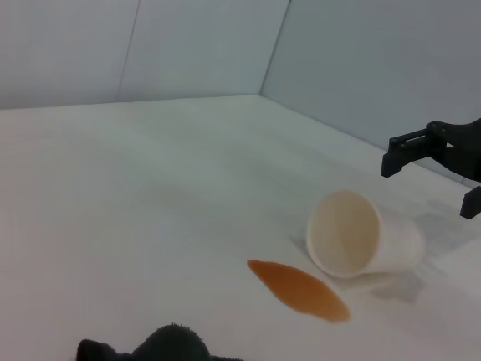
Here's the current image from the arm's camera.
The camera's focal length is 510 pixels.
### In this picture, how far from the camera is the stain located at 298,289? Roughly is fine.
383 mm

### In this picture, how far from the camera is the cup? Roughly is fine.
437 mm

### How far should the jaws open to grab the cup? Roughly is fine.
67 mm

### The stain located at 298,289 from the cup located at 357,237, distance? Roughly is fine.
87 mm

